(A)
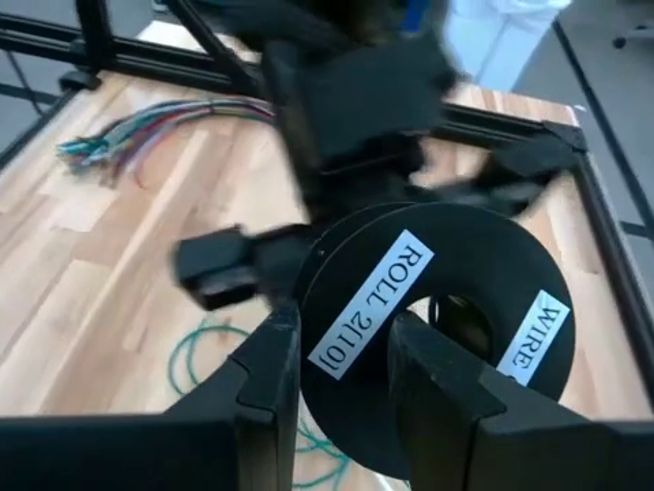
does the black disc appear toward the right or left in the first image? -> right
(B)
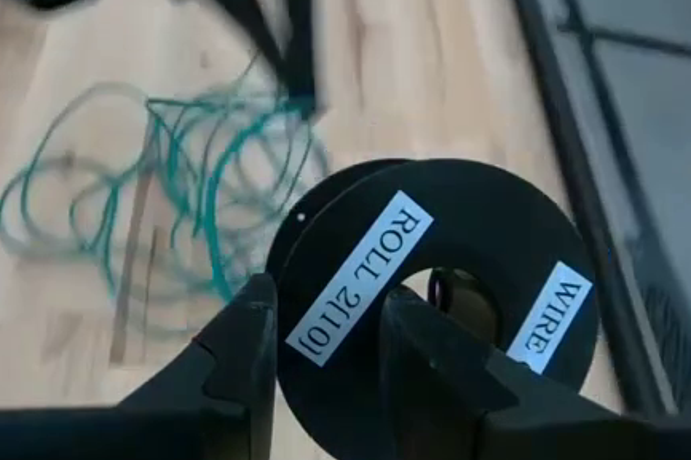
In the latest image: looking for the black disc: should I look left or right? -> right
